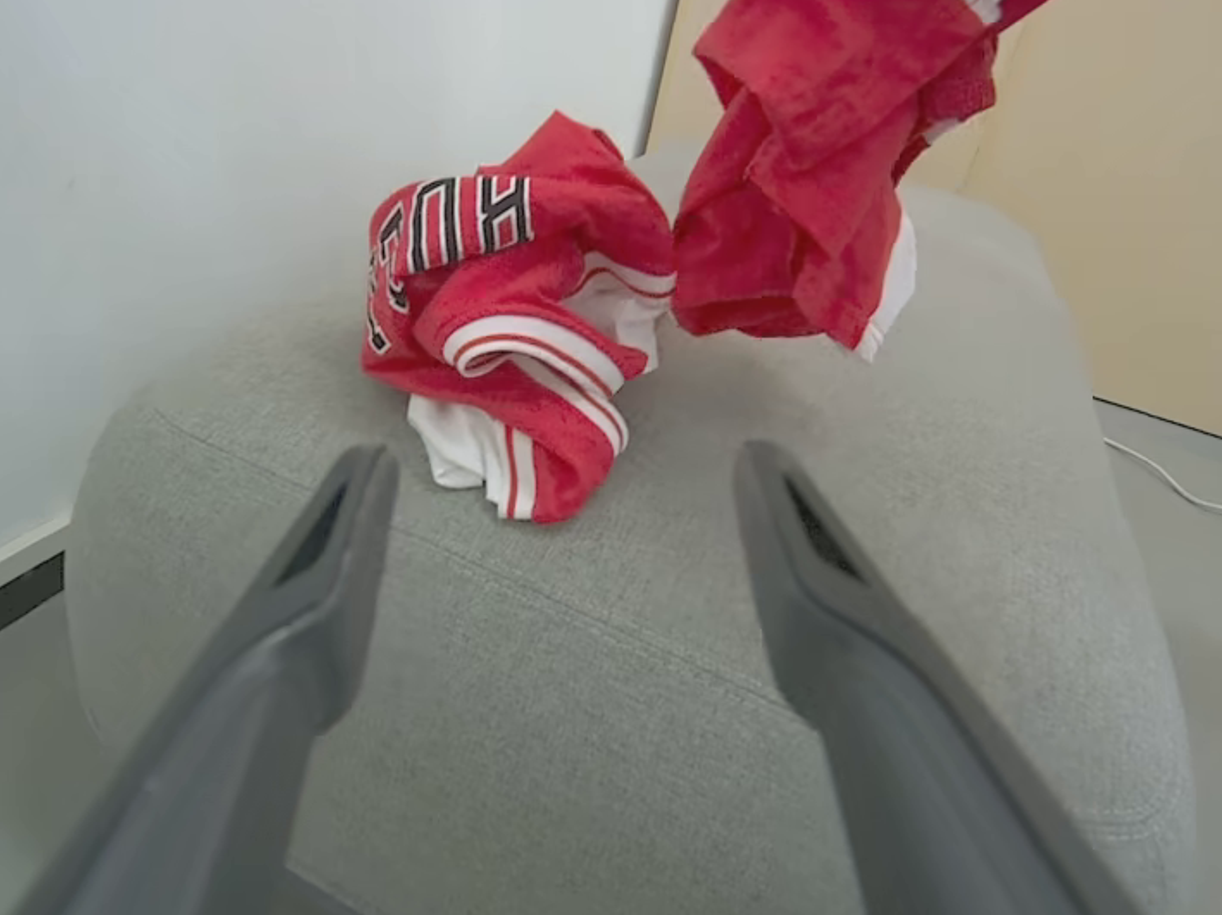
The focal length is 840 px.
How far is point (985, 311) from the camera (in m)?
0.652
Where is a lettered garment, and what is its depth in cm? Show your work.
Location: (507, 316)
Opposite edges: (440, 178), (618, 453)
Size in the image = sqrt((618 - 440)^2 + (453 - 178)^2) = 328 px
Physical size: about 14.7 cm
Distance = focal length * physical size / size in the image = 840 * 14.7 / 328 = 37.6 cm
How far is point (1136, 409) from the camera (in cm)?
144.3
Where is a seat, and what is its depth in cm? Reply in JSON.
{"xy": [643, 729], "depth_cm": 33.1}
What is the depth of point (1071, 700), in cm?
33.4
